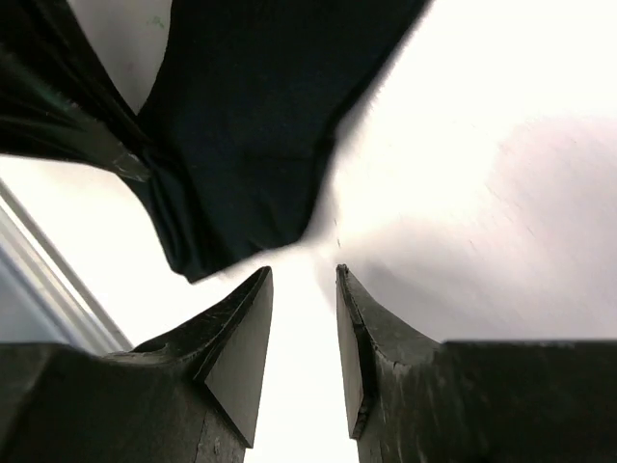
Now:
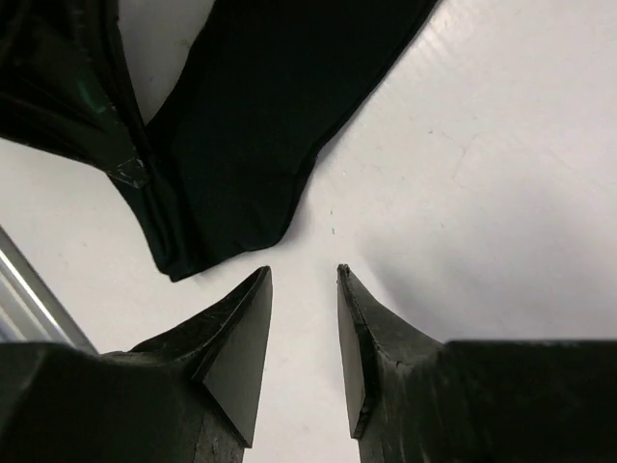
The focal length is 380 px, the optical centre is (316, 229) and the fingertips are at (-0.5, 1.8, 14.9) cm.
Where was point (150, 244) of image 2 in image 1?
[162, 243]
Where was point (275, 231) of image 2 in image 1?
[293, 225]
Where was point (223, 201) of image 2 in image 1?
[232, 196]
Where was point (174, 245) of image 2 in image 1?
[184, 244]
